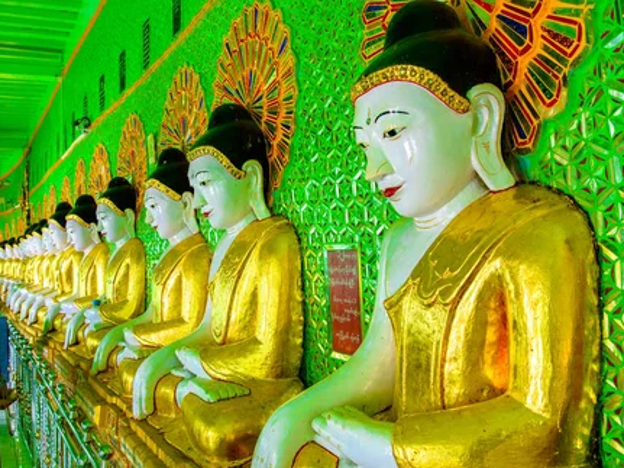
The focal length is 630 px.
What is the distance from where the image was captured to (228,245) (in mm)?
2709

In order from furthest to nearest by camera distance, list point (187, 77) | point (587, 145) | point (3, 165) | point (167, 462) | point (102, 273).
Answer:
point (3, 165) > point (102, 273) > point (187, 77) > point (167, 462) > point (587, 145)

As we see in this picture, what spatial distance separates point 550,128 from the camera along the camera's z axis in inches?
58.9

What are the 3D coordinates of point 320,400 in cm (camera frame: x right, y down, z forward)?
(2, 42, 158)

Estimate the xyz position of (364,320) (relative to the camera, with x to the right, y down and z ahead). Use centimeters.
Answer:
(18, 30, 216)

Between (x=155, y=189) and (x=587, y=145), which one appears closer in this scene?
(x=587, y=145)

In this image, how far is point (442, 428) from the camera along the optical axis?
4.00 ft

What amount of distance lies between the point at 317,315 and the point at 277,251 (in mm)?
294

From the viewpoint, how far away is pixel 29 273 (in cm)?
910

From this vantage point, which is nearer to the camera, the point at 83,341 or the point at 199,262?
the point at 199,262

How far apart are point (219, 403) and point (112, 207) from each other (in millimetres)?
2815

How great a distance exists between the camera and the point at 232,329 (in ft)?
8.01

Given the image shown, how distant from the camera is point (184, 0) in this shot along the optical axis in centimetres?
393

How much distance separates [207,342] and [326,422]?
129 cm

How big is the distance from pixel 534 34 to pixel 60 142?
31.1 ft

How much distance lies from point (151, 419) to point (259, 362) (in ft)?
1.73

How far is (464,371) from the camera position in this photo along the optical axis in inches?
54.8

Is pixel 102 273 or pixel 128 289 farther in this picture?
pixel 102 273

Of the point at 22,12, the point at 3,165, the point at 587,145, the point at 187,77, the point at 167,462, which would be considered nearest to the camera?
the point at 587,145

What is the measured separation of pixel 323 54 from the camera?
2.39m

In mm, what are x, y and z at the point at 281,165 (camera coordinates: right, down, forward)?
(-130, -290, 2669)

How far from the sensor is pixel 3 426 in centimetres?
623

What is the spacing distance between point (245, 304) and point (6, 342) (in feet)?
19.3
